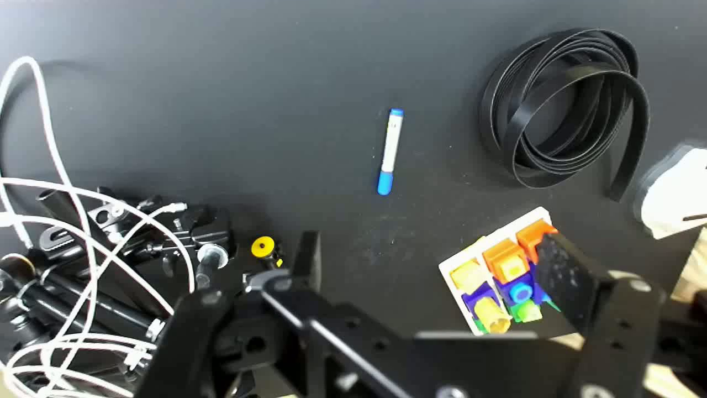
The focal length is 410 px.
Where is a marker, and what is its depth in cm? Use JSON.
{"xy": [396, 112], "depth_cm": 55.7}
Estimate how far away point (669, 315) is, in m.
0.11
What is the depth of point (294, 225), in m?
0.61
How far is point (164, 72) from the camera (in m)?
0.48
